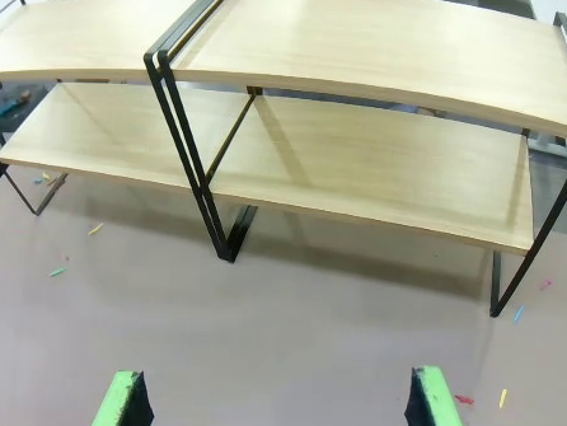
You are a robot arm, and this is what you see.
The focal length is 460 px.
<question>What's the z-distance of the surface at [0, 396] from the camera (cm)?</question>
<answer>It's 57.9 cm away.</answer>
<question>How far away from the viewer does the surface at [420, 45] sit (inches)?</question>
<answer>Depth: 16.2 in.</answer>
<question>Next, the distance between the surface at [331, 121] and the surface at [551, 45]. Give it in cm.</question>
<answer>My estimate is 30.8 cm.</answer>
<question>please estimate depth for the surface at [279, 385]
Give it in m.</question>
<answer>It's 0.564 m away.</answer>
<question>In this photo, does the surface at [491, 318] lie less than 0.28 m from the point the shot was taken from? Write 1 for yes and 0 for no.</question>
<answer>0</answer>
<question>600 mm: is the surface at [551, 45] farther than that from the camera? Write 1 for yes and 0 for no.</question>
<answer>0</answer>
